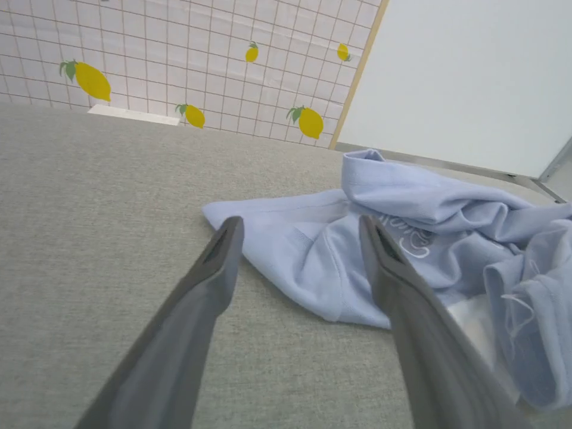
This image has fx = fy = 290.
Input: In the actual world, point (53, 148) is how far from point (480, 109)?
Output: about 134.2 centimeters
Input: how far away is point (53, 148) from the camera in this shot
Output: about 24.8 centimeters
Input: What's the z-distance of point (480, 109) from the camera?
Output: about 110.3 centimeters
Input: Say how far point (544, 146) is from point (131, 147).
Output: about 166.7 centimeters
